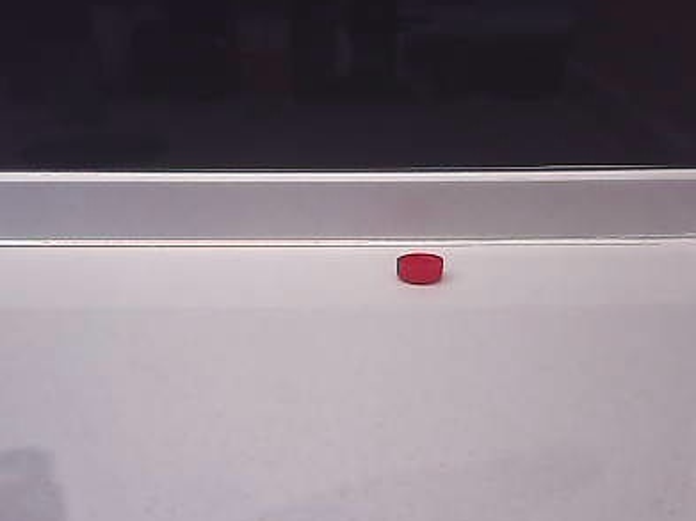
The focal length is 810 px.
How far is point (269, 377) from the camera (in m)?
0.437
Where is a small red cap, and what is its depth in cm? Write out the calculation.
Location: (420, 271)
Opposite edges: (397, 268), (444, 268)
Size in the image = 444 − 397 = 47 px
Real size ≈ 3.3 cm
Depth = focal length × real size ÷ size in the image = 810 × 3.3 ÷ 47 = 56.9 cm
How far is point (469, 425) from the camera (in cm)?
39.0
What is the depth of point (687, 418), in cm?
39.4
